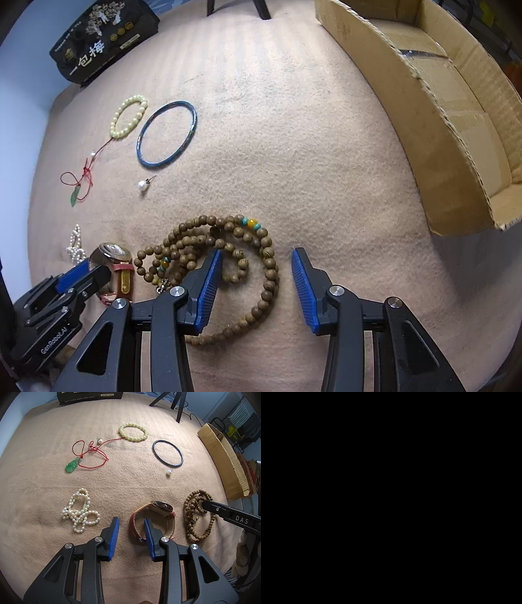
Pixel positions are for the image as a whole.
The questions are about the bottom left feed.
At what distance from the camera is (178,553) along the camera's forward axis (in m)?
0.06

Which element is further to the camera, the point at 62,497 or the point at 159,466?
the point at 159,466

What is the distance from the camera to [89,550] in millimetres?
62

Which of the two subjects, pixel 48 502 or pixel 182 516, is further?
pixel 182 516

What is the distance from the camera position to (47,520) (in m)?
0.10

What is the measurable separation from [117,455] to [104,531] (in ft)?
0.38

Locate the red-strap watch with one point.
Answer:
(153, 517)

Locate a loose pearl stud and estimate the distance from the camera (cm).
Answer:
(169, 472), 15.6 cm

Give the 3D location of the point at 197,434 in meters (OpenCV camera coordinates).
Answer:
(0.236, -0.215, 0.251)

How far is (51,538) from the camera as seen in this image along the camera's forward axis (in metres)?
0.10

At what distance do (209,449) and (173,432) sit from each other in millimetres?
133

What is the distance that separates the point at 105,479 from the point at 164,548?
112 millimetres

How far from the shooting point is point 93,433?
6.19 inches

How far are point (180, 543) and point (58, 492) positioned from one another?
0.648ft

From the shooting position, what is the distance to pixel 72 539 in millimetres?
103

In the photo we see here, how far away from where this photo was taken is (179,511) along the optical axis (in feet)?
0.47

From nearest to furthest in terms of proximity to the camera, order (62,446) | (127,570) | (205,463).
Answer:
(127,570) → (62,446) → (205,463)

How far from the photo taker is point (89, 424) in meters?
0.16

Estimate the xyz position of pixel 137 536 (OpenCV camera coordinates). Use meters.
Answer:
(0.008, 0.051, 0.115)
